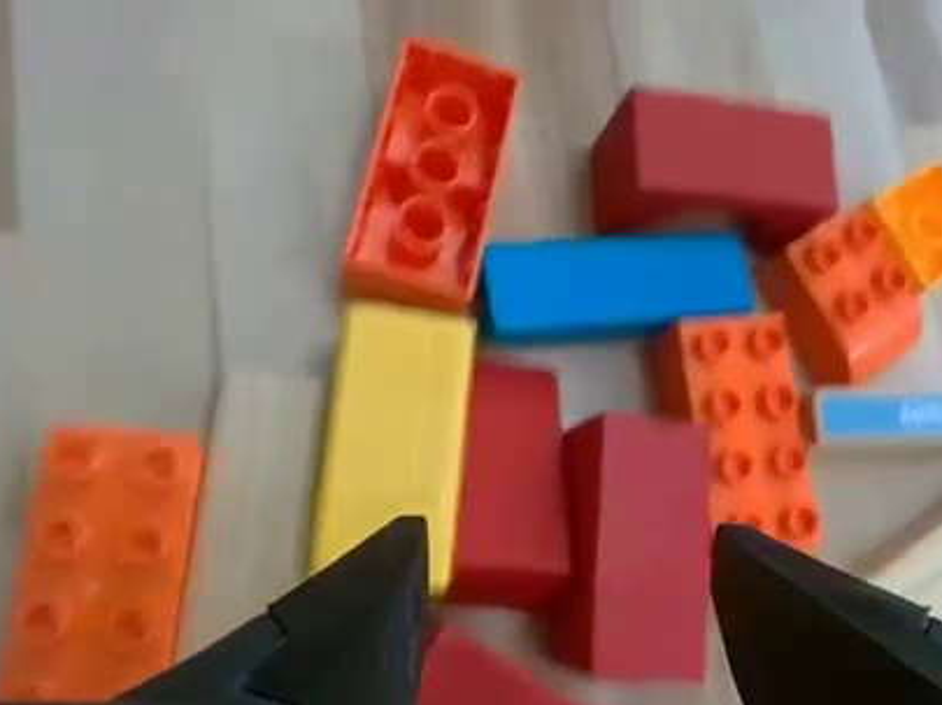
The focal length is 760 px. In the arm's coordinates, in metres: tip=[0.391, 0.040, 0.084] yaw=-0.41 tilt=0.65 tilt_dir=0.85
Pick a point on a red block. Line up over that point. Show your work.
Red block: at (512, 568)
Spot straight below the gripper: (488, 577)
Offset right in the image ≈ 0.006 m
Offset up in the image ≈ 0.002 m
Image right, in the arm's axes = (cos(yaw), sin(yaw)) = (cos(-0.41), sin(-0.41)) = (0.917, -0.399)
Image up, in the arm's axes = (-sin(yaw), cos(yaw)) = (0.399, 0.917)
Move = offset right × image right + offset up × image up = 0.006 × (0.917, -0.399) + 0.002 × (0.399, 0.917) = (0.006, -0.001) m
New position = tip + move = (0.391, 0.040) + (0.006, -0.001) = (0.397, 0.039) m
Length of the move = √(0.006² + (-0.001)²) = 0.006 m
Lined up to begin with (within 0.02 m)? 0.006 < 0.02, so yes
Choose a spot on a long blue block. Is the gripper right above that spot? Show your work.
Long blue block: at (575, 289)
Spot straight below the gripper: (488, 577)
Offset right in the image ≈ 0.024 m
Offset up in the image ≈ 0.074 m
Image right, in the arm's axes = (cos(yaw), sin(yaw)) = (cos(-0.41), sin(-0.41)) = (0.917, -0.399)
Image up, in the arm's axes = (-sin(yaw), cos(yaw)) = (0.399, 0.917)
Move = offset right × image right + offset up × image up = 0.024 × (0.917, -0.399) + 0.074 × (0.399, 0.917) = (0.052, 0.058) m
New position = tip + move = (0.391, 0.040) + (0.052, 0.058) = (0.443, 0.098) m
Length of the move = √(0.052² + 0.058²) = 0.078 m
Lined up (within 0.02 m)? 0.078 ≥ 0.02, so no
